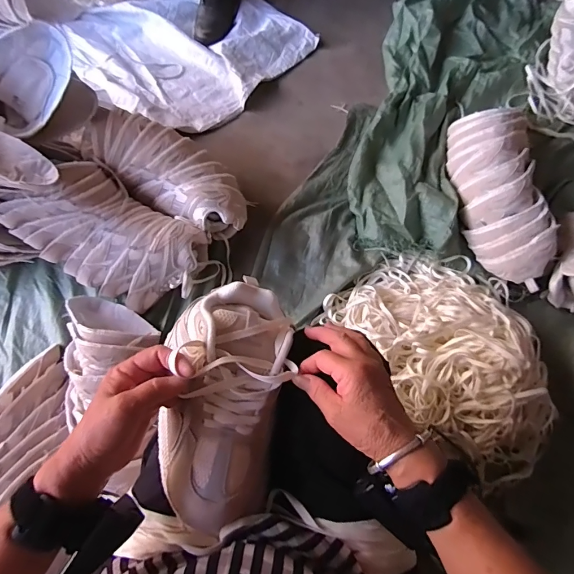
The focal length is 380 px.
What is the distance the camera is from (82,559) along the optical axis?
31.7 centimetres

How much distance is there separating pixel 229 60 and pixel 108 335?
33.72 inches

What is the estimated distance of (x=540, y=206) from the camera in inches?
31.73

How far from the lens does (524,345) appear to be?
71.2cm

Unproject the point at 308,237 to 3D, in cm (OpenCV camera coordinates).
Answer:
(5.1, -12.1, 93.0)

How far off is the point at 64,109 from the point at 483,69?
108.2 centimetres

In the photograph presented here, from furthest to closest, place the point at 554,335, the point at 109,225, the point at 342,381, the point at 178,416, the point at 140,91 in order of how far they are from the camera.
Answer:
the point at 140,91
the point at 554,335
the point at 109,225
the point at 178,416
the point at 342,381

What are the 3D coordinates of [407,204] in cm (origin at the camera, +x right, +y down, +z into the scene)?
(27.0, -18.5, 86.3)

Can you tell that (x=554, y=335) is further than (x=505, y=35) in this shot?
No

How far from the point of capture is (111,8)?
1.21m

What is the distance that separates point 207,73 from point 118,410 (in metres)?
1.11

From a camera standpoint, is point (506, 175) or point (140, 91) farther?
point (140, 91)

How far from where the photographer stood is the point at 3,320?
887mm

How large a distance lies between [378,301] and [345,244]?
0.587 feet

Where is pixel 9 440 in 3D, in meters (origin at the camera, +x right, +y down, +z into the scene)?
(-0.484, 0.268, 0.667)

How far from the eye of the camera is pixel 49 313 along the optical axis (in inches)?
35.15

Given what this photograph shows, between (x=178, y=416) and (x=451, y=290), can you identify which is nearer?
(x=178, y=416)

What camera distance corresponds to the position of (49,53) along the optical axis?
751 millimetres

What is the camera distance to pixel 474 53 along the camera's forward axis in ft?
3.67

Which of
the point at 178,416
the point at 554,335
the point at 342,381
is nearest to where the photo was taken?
the point at 342,381

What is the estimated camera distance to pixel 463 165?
34.44 inches

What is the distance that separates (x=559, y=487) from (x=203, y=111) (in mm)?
1238

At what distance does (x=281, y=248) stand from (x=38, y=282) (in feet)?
1.92
